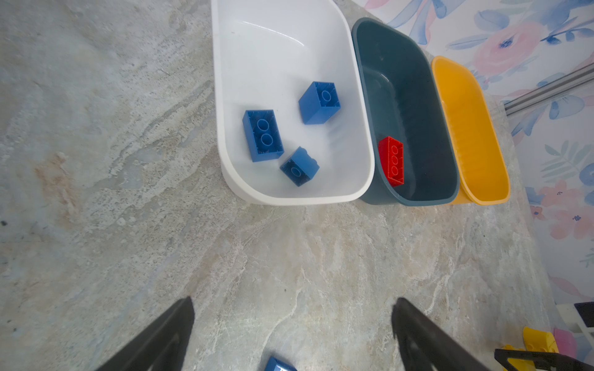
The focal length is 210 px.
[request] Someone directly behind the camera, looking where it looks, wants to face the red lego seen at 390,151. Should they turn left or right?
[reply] right
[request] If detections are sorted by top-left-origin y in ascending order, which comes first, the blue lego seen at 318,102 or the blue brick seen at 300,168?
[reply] the blue lego
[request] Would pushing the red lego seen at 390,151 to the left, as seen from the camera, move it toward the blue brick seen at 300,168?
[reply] yes
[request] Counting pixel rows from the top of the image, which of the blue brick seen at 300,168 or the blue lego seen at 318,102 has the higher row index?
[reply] the blue brick
